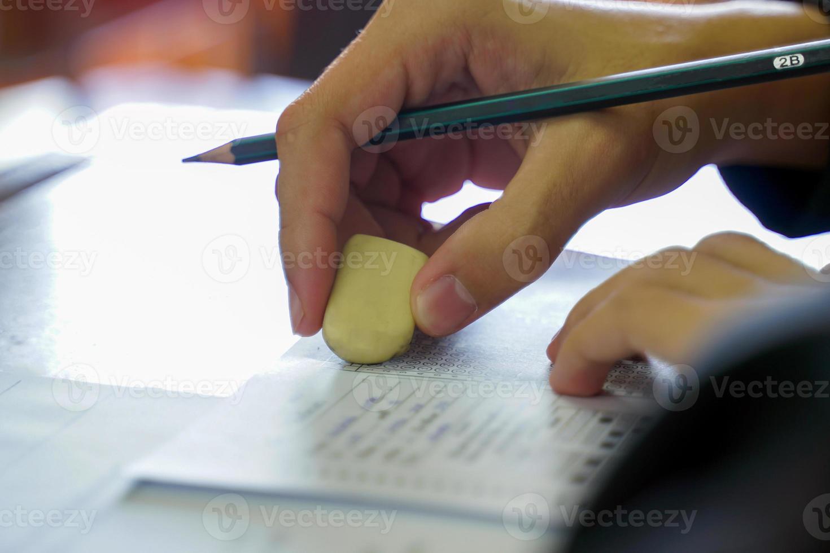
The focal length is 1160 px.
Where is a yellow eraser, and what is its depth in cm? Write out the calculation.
Pixel: (371, 301)
Edge pixels: (358, 362), (384, 238)
Apparent size = √((384 − 358)² + (362 − 238)²) = 127 px
Real size ≈ 3.4 cm
Distance = focal length × real size / apparent size = 1160 × 3.4 / 127 = 31.1 cm
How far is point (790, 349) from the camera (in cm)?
21.5
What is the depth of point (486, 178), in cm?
42.0
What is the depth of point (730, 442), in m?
0.213
